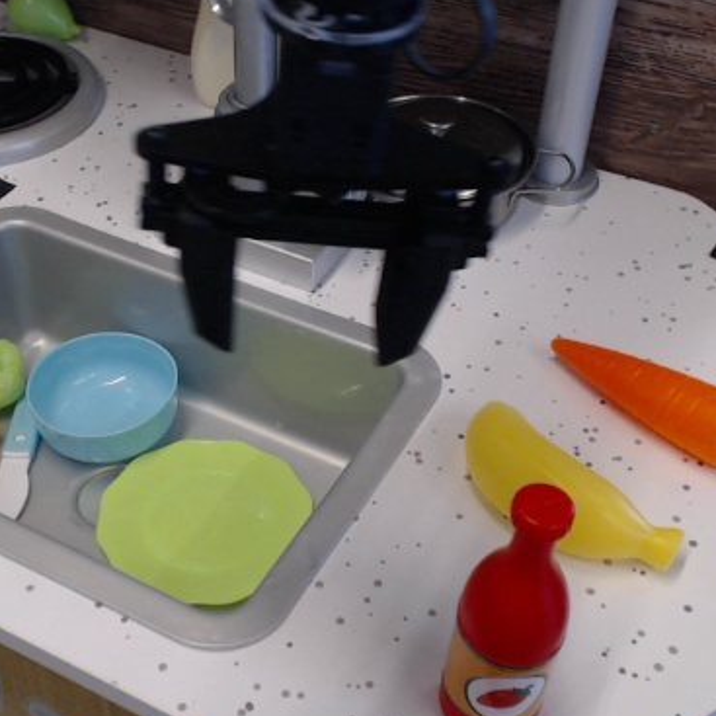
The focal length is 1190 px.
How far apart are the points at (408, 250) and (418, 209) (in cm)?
1.5
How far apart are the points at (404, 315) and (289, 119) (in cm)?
7.2
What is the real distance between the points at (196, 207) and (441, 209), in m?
0.068
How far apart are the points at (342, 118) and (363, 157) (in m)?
0.013
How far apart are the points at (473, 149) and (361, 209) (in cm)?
3.5
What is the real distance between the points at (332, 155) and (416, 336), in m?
0.068
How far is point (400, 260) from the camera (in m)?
0.336
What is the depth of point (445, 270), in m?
0.334
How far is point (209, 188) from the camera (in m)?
0.325
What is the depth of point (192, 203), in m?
0.325
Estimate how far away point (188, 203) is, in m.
0.325
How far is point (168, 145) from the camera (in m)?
0.319
